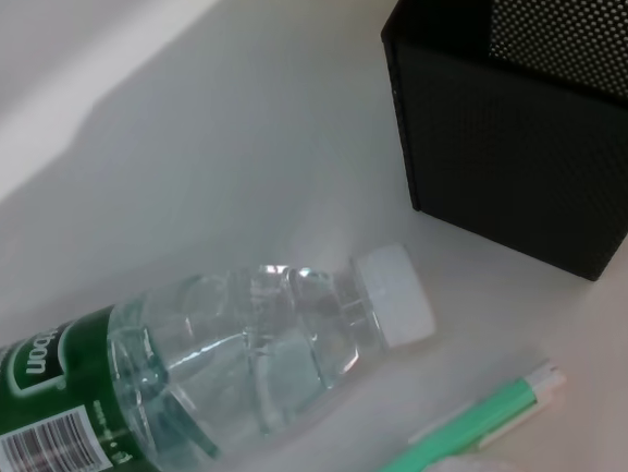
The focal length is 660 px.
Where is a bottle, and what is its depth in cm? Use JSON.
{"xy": [212, 364], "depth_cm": 20.4}
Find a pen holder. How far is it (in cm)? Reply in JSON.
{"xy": [510, 157], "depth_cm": 19.1}
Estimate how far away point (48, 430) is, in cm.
19.7
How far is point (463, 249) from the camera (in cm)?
25.0
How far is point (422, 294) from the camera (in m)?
0.21
